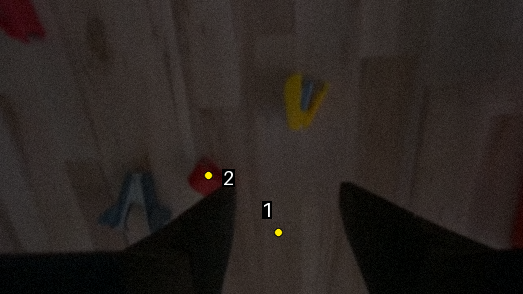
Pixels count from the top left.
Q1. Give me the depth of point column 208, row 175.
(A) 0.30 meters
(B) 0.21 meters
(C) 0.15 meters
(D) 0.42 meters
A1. (B)

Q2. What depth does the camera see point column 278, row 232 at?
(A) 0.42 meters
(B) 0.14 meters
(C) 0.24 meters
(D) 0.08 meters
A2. (C)

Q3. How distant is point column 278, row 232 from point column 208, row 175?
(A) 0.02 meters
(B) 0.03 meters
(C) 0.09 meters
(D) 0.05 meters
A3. (C)

